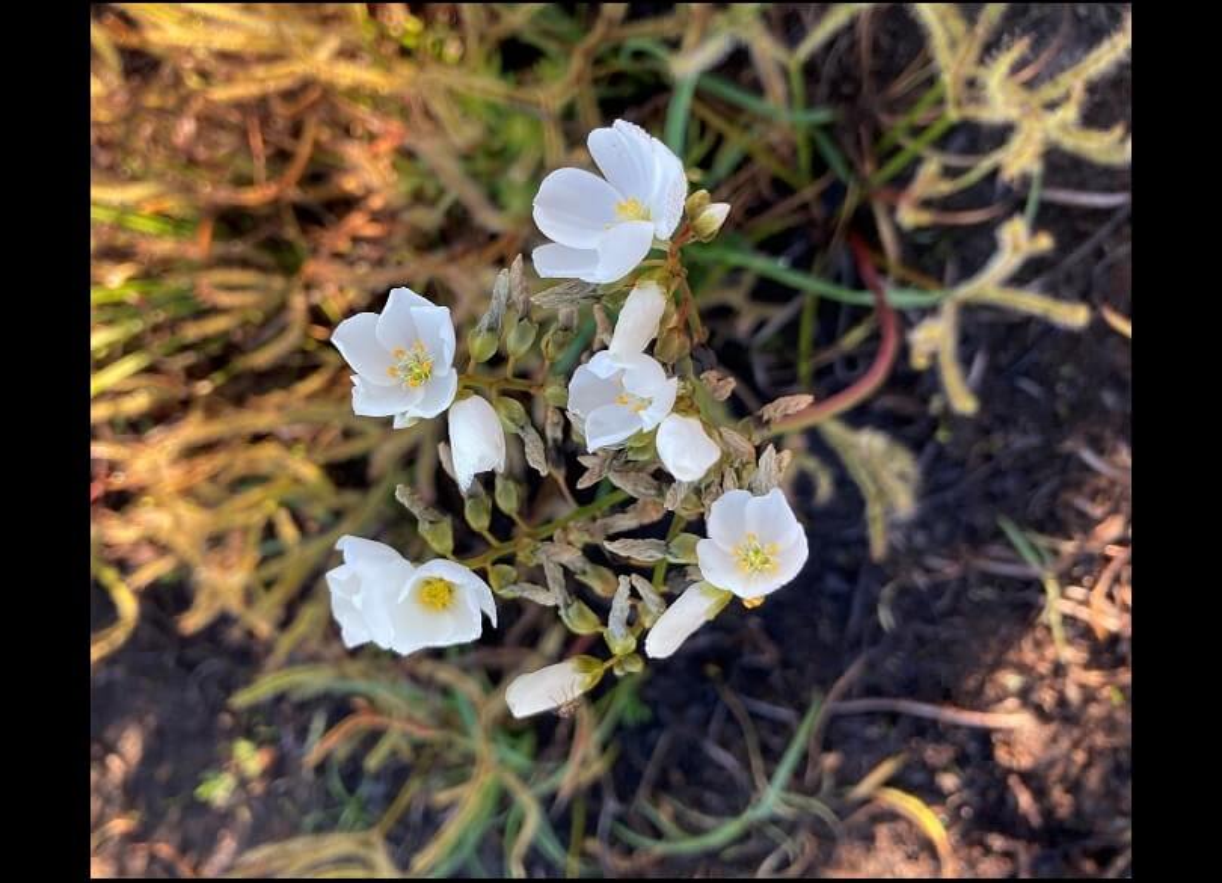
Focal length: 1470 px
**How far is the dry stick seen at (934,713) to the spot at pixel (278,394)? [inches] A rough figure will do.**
~7 inches

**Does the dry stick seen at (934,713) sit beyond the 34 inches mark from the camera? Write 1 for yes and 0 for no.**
0

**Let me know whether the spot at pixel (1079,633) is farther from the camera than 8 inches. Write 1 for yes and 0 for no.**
1

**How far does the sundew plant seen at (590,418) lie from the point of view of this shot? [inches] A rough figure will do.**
~9 inches

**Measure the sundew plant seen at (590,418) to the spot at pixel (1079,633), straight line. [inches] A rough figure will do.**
~8 inches

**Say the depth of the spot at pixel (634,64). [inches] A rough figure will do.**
~14 inches

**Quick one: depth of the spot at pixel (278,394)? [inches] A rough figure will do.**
~15 inches

